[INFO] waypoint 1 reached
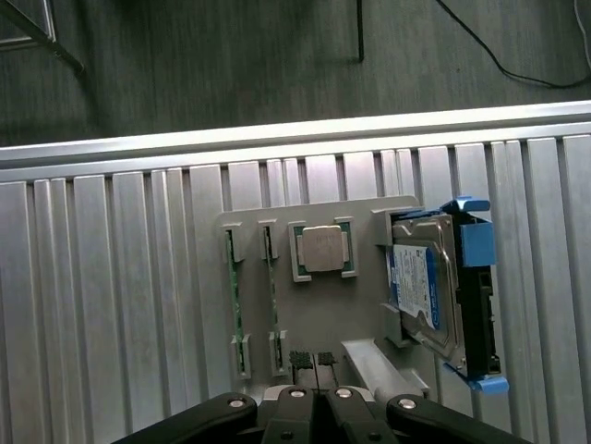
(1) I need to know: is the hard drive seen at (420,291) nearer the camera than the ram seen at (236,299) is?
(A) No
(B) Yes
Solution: B
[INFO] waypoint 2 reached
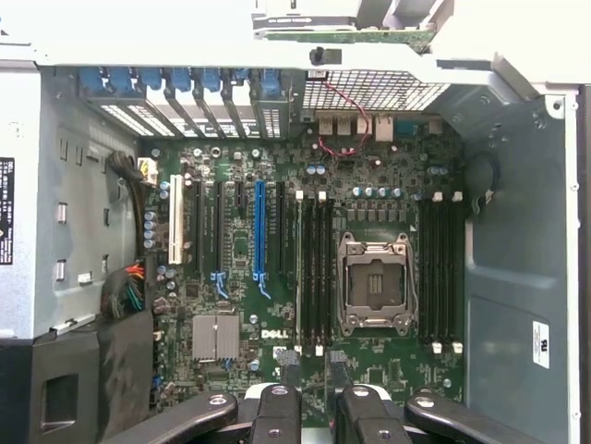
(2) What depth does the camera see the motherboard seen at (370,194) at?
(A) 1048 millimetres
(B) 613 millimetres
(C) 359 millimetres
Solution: C
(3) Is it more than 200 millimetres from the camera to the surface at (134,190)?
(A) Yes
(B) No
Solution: A
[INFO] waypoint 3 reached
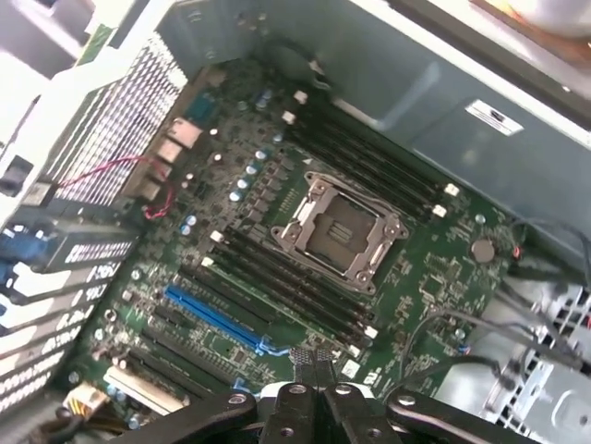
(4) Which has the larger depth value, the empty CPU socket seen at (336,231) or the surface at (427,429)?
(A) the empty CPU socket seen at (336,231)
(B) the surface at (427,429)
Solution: A
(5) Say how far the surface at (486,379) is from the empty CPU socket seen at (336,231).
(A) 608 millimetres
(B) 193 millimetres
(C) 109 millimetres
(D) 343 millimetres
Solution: B
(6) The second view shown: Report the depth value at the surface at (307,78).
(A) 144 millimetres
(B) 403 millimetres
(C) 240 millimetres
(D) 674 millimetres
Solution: C
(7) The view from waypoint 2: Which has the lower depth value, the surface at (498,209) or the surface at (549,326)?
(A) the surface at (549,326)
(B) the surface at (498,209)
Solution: A
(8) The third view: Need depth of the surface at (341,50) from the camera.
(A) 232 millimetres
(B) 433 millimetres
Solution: A
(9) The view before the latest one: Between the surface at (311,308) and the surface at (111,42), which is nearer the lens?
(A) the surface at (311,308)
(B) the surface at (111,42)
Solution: B
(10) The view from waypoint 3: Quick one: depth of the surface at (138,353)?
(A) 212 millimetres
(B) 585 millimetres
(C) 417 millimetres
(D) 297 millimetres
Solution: D
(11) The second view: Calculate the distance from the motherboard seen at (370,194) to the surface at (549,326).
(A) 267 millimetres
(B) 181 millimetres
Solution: B
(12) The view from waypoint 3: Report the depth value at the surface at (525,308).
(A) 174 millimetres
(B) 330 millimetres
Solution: B
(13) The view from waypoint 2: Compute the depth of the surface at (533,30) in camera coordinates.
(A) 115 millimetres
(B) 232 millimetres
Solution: B
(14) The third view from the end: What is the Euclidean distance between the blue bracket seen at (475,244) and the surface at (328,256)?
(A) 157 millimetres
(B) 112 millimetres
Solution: A
